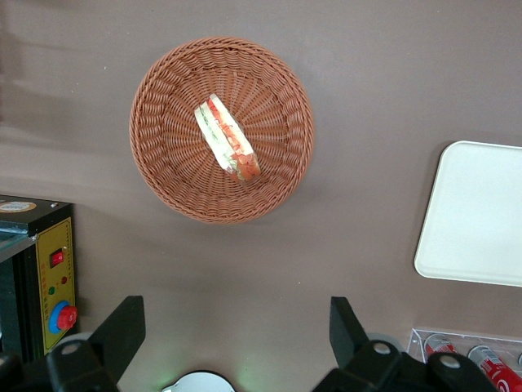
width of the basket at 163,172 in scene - 11.5 inches.
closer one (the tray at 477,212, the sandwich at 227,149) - The sandwich.
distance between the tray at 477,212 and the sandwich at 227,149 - 18.9 inches.
